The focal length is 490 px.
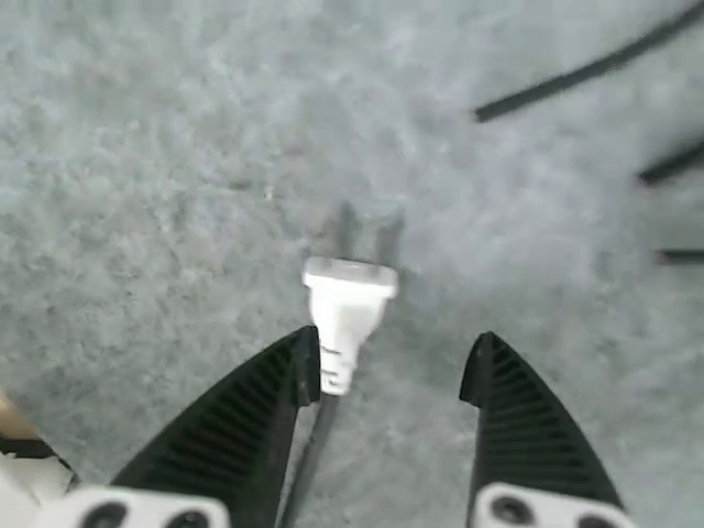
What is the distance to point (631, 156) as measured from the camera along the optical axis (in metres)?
0.132

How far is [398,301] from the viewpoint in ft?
0.489

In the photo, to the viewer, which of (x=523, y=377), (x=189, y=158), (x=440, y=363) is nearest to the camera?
(x=523, y=377)

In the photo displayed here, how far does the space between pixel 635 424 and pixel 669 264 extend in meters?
0.060

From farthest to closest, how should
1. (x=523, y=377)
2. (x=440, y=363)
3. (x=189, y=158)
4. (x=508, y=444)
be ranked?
(x=440, y=363)
(x=189, y=158)
(x=523, y=377)
(x=508, y=444)

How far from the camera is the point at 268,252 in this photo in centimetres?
14.2

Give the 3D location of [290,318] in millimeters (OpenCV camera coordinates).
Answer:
(-22, 17, 151)

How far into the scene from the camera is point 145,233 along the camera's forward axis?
14.0 centimetres

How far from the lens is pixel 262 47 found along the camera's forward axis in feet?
0.395

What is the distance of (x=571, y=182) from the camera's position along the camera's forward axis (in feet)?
0.441

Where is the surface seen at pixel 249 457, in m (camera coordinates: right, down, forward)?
(-0.020, 0.034, 0.088)

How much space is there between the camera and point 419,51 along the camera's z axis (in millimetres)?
121

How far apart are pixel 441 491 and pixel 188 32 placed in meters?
0.169

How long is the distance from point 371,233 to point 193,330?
6.3 centimetres

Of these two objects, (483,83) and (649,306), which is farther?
(649,306)

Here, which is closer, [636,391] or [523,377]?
[523,377]

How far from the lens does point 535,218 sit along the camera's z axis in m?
0.139

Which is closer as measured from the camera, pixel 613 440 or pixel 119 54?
pixel 119 54

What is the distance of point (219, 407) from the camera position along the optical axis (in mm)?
96

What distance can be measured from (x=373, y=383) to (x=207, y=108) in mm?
96

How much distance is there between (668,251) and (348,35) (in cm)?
10.7

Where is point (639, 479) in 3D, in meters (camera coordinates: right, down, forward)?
(0.101, 0.078, 0.181)

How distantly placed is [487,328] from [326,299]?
0.169 ft
